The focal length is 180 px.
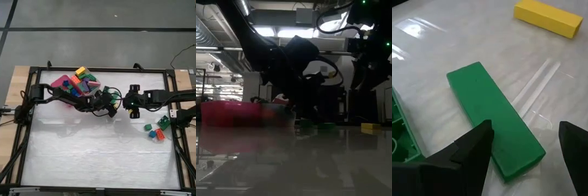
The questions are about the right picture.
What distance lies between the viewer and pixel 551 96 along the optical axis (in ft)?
0.466

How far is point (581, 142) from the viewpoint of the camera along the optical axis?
0.073 m

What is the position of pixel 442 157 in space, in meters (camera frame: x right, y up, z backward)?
(-0.017, -0.022, -0.065)

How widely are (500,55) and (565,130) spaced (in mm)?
105

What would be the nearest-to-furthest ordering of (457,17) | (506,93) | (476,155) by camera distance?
(476,155) → (506,93) → (457,17)

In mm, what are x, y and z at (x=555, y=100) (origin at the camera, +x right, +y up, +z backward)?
(53, -2, -139)

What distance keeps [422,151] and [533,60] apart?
12.1 cm

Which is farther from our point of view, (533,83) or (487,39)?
(487,39)

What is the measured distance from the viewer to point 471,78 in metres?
0.137

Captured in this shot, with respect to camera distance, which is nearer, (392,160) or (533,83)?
(392,160)

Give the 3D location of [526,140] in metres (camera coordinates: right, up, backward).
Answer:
(0.022, -0.026, -0.107)

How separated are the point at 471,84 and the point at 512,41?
0.259 feet

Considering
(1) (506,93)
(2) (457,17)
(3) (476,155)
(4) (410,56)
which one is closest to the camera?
(3) (476,155)

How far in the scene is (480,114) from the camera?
4.70 inches

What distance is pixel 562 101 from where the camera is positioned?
0.139 metres

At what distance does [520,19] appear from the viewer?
0.206m

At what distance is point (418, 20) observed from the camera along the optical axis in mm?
208

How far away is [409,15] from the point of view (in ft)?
0.701

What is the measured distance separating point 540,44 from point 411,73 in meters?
0.128

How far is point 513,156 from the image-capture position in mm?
102

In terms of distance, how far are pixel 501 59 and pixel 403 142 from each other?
10.6cm

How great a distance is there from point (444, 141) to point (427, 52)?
0.316ft

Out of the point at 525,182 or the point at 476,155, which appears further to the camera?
the point at 525,182
